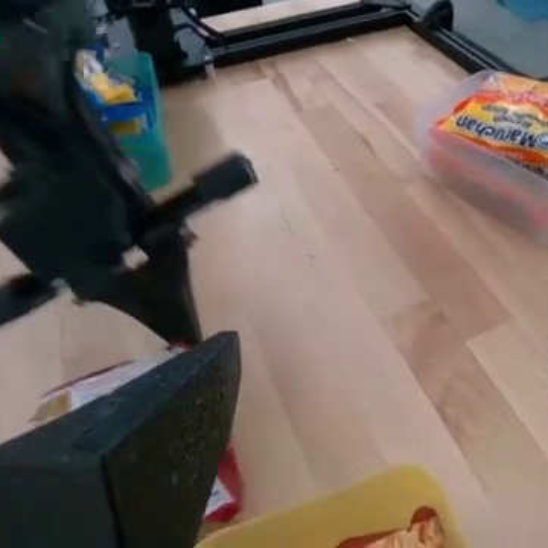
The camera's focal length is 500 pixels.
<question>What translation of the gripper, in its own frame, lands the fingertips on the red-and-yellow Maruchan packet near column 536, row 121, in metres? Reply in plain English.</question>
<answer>0.149 meters right, 0.029 meters up and 0.341 meters forward, relative to the hand.</answer>
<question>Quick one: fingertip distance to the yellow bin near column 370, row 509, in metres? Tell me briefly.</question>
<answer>Close to 0.175 meters.</answer>
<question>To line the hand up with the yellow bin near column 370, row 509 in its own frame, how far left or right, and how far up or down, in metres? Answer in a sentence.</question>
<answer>To line the gripper up with the yellow bin near column 370, row 509 in its own frame, it should move 0.001 meters right and 0.146 meters down.</answer>
